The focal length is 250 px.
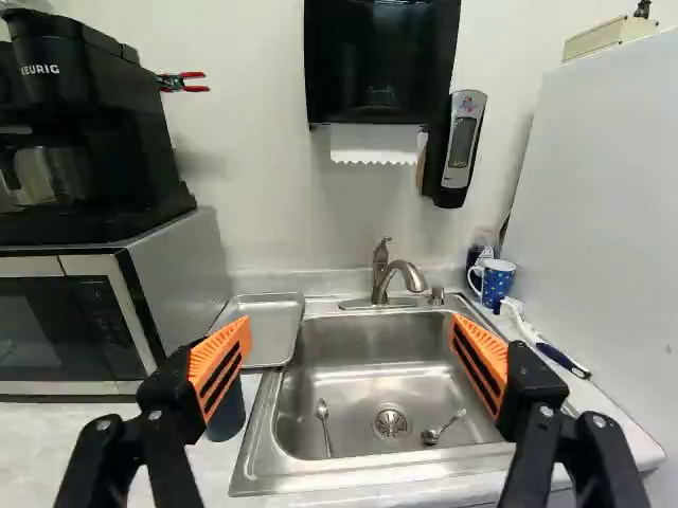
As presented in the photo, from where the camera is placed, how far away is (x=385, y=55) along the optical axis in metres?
0.471

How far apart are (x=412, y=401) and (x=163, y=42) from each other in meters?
1.156

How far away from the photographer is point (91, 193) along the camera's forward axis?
1.549ft

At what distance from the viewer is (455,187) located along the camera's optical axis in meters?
0.710

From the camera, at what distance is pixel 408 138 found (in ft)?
1.852

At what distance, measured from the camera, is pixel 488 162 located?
77.6 centimetres

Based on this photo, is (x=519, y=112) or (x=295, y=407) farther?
(x=519, y=112)

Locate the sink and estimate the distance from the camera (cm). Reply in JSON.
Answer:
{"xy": [366, 386], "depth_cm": 78.0}

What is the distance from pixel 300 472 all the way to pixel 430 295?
614mm

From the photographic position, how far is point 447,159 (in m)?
0.679

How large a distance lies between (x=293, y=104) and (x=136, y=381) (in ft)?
2.408

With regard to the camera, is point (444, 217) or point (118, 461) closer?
point (118, 461)

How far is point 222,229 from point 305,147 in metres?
0.362

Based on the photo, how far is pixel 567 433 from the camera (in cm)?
10.0

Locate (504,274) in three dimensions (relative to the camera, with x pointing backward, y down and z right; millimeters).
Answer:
(-747, 28, 460)

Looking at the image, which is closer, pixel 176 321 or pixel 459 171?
pixel 176 321

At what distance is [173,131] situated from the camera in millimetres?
682

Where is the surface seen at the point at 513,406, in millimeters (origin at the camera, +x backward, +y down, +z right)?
(-113, 64, 74)
